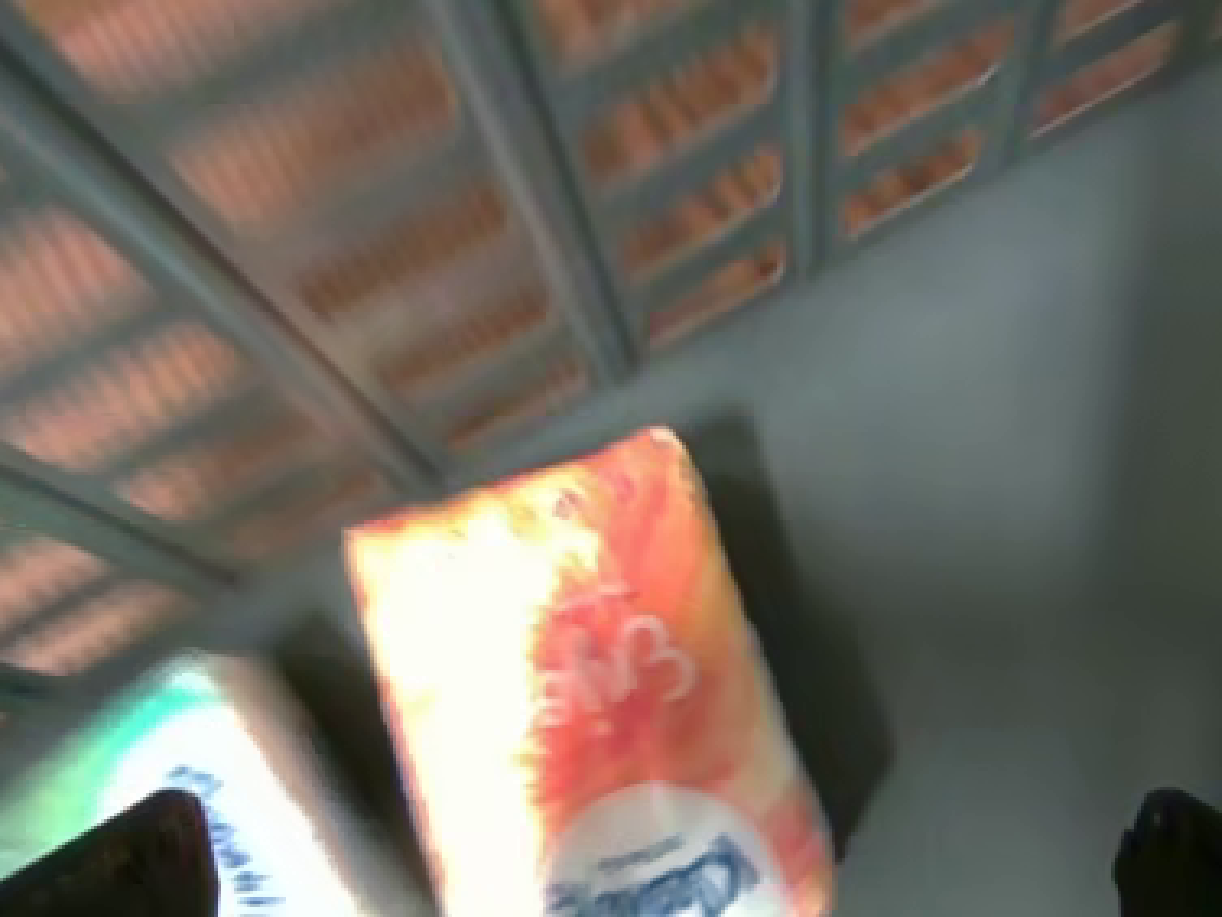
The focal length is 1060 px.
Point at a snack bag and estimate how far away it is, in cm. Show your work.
Position in the image: (609, 791)
Edges: (407, 787), (764, 666)
Size in pixels = √((764 − 407)² + (787 − 666)²) = 377 px
Real size ≈ 5.4 cm
Distance = focal length × real size / size in pixels = 1060 × 5.4 / 377 = 15.2 cm
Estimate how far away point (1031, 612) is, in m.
0.17
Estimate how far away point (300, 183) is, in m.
0.10
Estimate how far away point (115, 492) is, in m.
0.13
